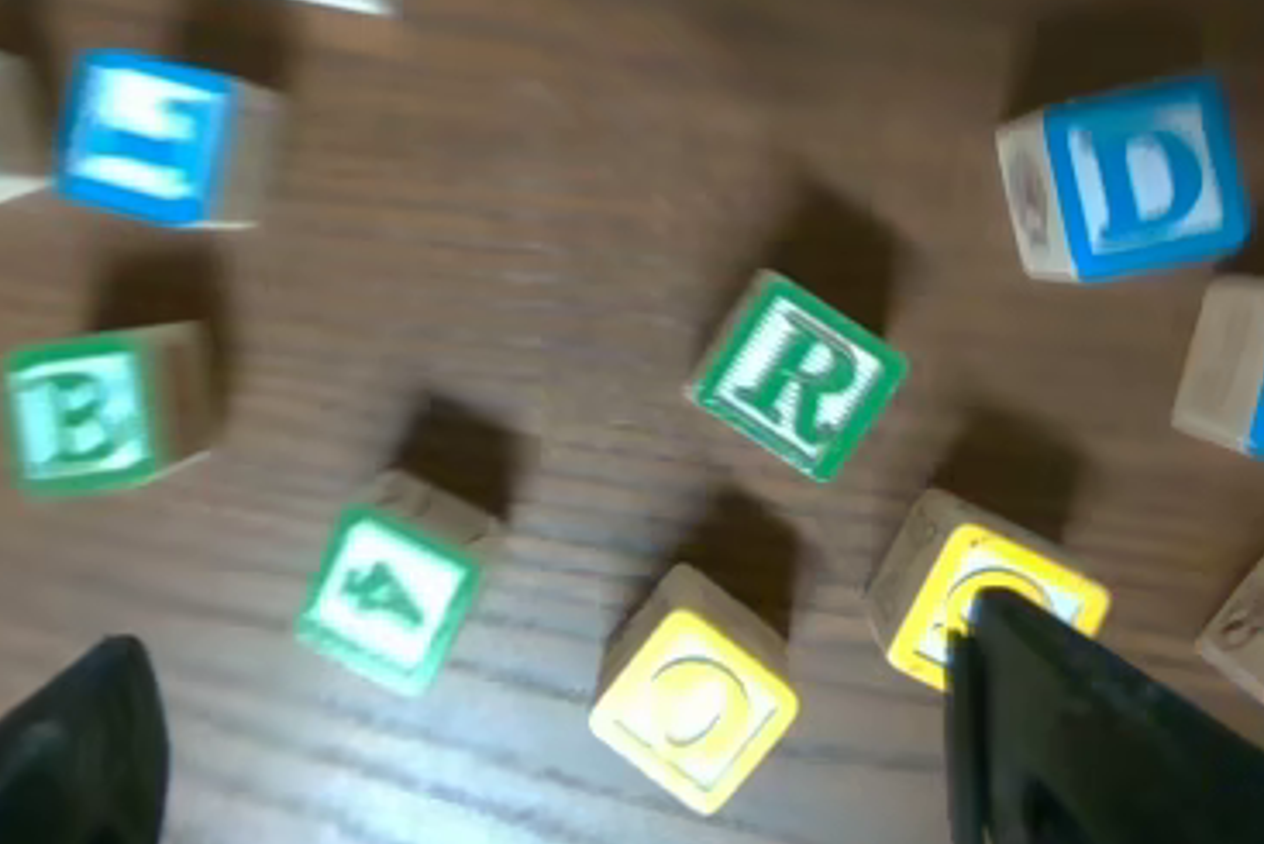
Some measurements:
### How wide is the green-R wooden cube @ 797,380, for grasping purposes?
Approx. 3.1 centimetres.

